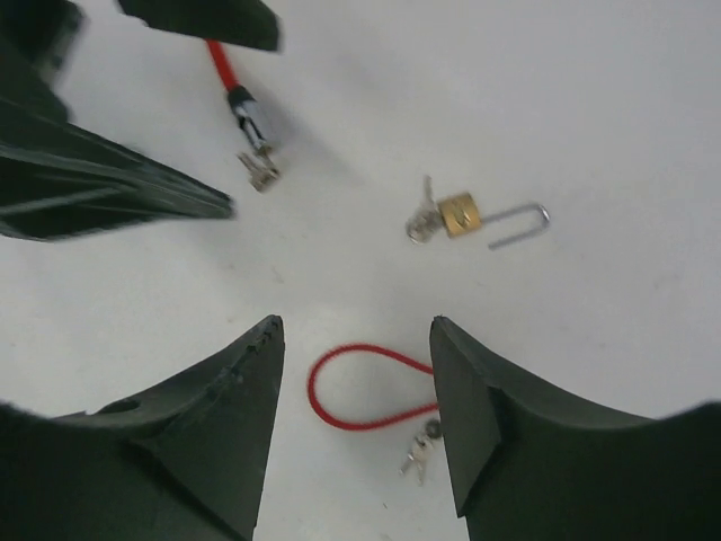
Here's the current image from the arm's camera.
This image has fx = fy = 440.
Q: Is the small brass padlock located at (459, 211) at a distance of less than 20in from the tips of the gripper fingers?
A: yes
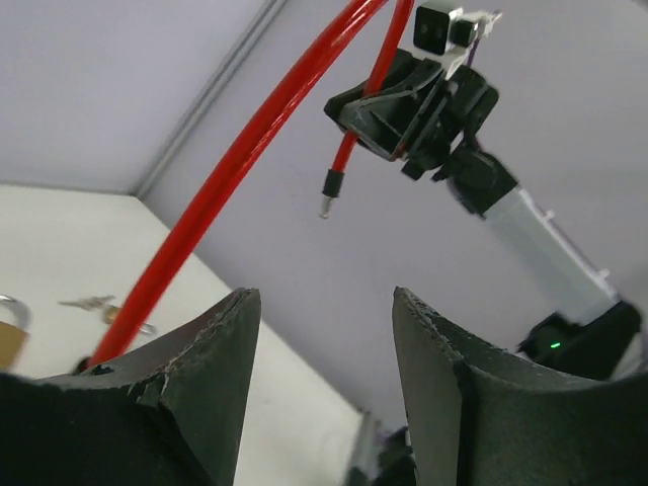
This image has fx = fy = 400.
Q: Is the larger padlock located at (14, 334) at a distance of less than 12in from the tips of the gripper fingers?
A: no
